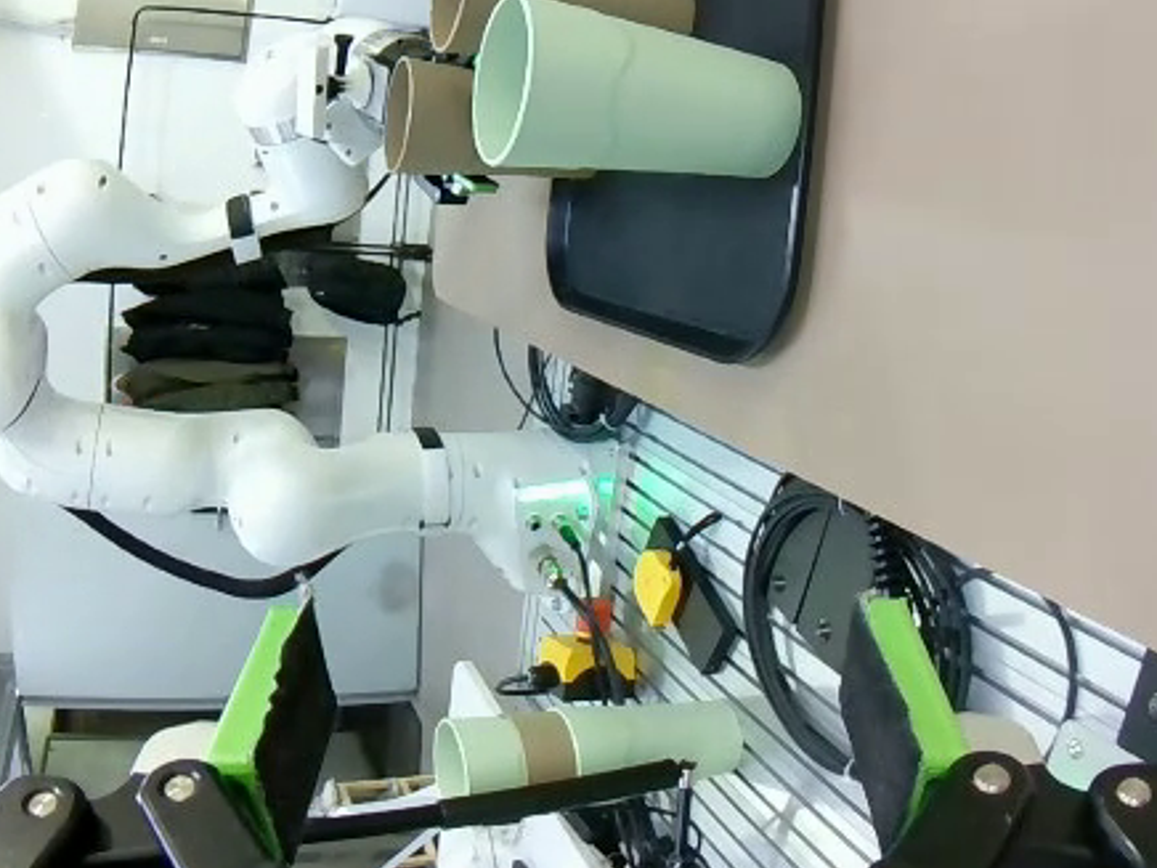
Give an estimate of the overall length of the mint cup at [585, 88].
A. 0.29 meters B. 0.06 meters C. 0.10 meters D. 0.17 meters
D
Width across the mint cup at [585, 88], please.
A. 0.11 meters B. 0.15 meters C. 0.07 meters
C
